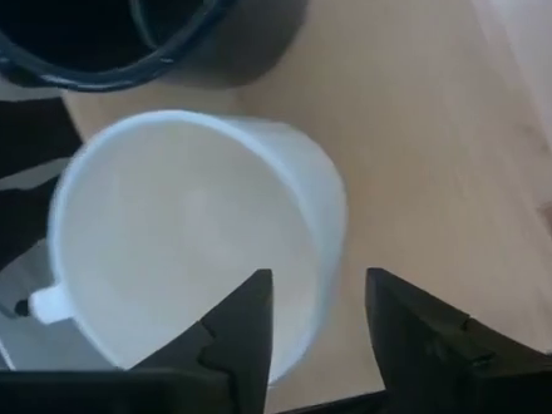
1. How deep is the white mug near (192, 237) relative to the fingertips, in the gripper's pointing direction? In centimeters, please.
3.6 cm from the fingertips.
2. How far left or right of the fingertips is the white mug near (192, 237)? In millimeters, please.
Estimate: 41 mm to the left.
